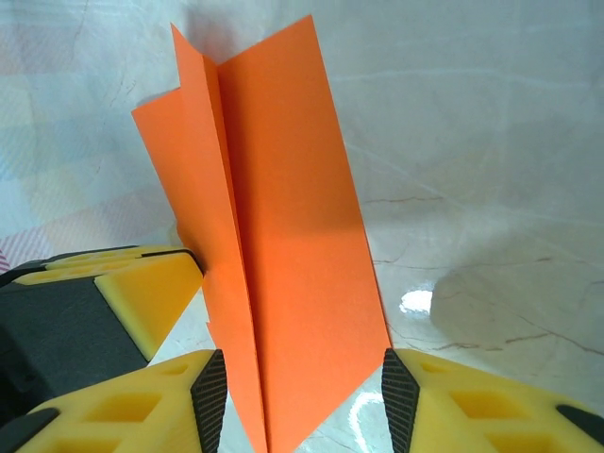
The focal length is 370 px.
Which has more distance from the camera: point 151,274 or point 22,37?
Answer: point 22,37
From where this photo was taken, how far away is point 455,314, in m?
Answer: 0.091 m
how far away is point 441,350 from the camera in this shot
Measure in m.
Answer: 0.098 m
What's the range from the camera to point 105,46, in m?
Answer: 0.147 m
Please report the distance between the lens and point 126,134. Measure in m.
Answer: 0.163 m
What's the straight distance from point 539,345 over to point 126,134, in m?
Answer: 0.166 m
what depth is point 539,345 at
Measure in m.
Answer: 0.080 m
